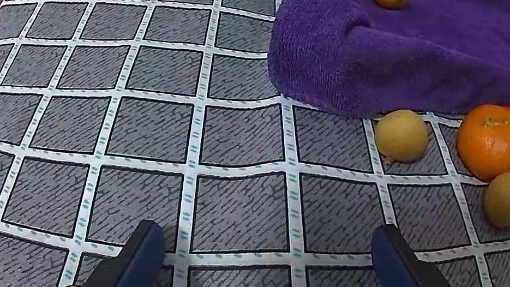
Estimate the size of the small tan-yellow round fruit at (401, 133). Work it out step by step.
Real size ≈ 2.4 cm
Endpoints: (401, 109), (401, 161)
Size in the image = 161 - 109 = 52 px
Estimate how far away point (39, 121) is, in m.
0.138
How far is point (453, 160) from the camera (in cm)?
15.6
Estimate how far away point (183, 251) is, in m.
0.113
